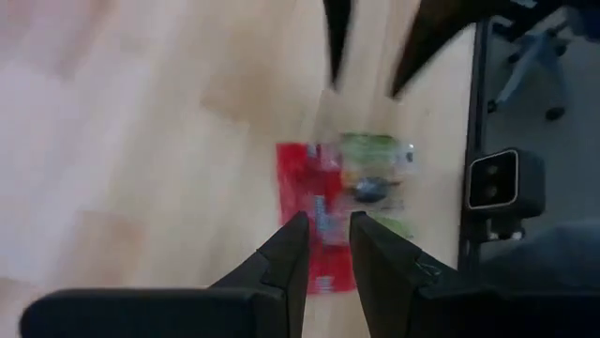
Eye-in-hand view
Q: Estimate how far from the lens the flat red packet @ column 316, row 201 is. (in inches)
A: 9.0
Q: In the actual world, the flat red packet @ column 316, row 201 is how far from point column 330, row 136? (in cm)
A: 5.5
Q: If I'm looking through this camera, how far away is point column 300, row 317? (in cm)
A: 7.4
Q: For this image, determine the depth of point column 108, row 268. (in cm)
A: 19.1
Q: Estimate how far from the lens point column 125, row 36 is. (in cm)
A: 23.0
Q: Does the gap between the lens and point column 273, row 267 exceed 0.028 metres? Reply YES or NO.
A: YES.
